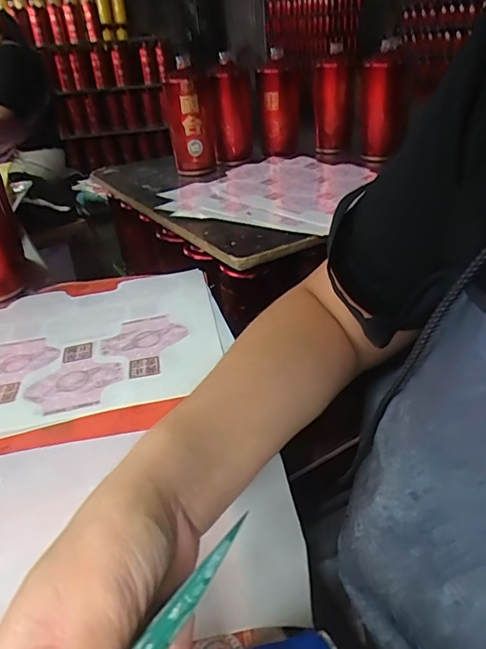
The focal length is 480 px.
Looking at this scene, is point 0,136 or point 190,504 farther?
point 0,136

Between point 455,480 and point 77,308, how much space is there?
18.99 inches

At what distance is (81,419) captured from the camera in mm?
410

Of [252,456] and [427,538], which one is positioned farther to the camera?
[252,456]

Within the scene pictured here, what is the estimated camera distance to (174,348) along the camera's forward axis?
1.604 feet

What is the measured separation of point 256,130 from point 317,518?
77.8cm

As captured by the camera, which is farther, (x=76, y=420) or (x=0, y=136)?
(x=0, y=136)

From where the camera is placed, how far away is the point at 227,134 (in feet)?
2.917

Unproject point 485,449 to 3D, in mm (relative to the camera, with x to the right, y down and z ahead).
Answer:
(99, 51, 196)

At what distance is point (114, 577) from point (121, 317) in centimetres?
39.0

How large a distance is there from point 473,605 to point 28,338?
47.5 cm

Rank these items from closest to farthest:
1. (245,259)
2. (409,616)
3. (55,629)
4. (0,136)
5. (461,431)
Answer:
(55,629) → (461,431) → (409,616) → (245,259) → (0,136)

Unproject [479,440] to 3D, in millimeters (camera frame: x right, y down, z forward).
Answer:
(98, 48, 197)

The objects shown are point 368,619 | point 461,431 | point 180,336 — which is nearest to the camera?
point 461,431

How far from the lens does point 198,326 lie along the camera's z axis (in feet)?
1.697

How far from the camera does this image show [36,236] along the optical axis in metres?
1.579

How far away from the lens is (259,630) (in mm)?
253

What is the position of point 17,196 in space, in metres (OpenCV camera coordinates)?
(-0.451, -0.257, 0.956)

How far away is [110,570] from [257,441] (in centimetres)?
12.1

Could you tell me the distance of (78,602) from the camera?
0.565 ft

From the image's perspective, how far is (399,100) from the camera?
2.730ft

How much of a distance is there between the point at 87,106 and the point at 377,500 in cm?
216.5

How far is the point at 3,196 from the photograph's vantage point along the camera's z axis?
2.382 feet
